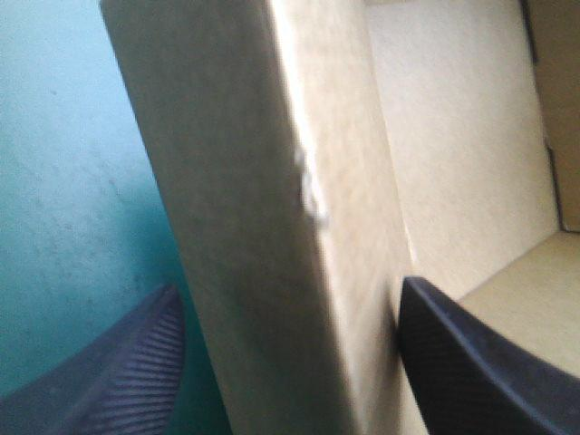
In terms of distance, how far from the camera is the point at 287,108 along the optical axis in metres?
0.086

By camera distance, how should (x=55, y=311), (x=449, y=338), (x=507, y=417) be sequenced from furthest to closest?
(x=55, y=311), (x=449, y=338), (x=507, y=417)

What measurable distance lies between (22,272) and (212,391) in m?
0.153

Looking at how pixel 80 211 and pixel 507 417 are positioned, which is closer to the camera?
pixel 507 417

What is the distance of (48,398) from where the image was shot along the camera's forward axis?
2.74 inches

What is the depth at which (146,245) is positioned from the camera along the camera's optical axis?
0.329m

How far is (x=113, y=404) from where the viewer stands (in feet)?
0.251

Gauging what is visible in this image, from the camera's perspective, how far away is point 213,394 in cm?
32.4

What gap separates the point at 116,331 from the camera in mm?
92

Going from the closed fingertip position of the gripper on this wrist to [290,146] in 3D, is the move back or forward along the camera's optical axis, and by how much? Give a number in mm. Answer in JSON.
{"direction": "back", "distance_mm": 33}

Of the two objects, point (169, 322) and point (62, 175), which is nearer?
point (169, 322)

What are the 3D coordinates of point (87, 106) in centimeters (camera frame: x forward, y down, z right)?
(33.1, -6.5, -14.6)

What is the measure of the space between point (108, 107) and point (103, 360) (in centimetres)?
29.2

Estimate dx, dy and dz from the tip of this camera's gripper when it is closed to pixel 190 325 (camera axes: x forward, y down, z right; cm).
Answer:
(20.8, 6.4, -7.1)

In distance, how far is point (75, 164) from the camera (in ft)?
1.060

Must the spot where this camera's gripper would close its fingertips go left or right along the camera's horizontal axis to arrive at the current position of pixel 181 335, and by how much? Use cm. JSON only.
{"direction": "left", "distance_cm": 2.9}

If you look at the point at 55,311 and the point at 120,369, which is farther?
the point at 55,311

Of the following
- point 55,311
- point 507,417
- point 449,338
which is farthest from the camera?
point 55,311

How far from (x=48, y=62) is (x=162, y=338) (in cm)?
29.0

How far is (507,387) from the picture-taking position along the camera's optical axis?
0.069 m

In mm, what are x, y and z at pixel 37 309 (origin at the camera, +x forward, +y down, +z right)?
(294, 74, -162)

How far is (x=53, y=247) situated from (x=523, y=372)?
304mm

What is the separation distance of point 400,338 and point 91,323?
25.2 centimetres

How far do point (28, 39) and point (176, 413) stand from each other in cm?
28.2

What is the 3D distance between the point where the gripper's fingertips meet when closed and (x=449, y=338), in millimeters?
45

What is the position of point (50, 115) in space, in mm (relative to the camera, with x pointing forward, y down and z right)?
(320, -56, -167)

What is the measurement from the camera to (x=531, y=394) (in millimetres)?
66
